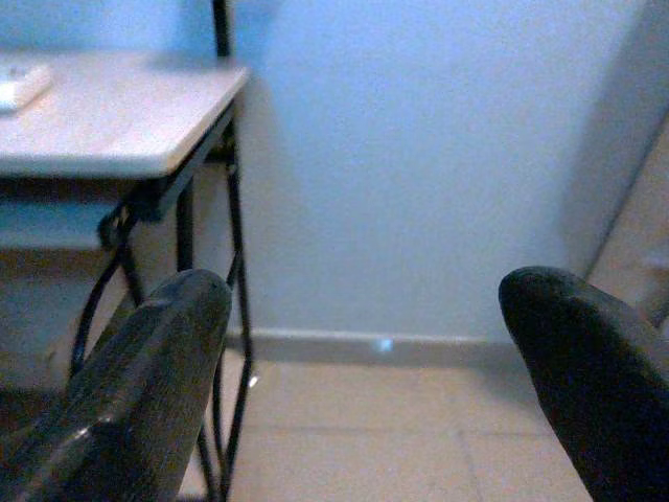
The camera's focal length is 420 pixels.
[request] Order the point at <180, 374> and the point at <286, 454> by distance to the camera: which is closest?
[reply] The point at <180, 374>.
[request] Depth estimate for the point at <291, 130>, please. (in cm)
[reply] 70.1 cm.
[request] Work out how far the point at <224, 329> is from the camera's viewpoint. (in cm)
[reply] 9.7 cm.
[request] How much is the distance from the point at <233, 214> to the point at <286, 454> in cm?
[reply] 48.1 cm.
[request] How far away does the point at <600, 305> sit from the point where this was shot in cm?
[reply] 7.4 cm.
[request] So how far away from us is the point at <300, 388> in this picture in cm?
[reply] 94.2 cm.
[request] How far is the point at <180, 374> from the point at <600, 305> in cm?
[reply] 7.3 cm.
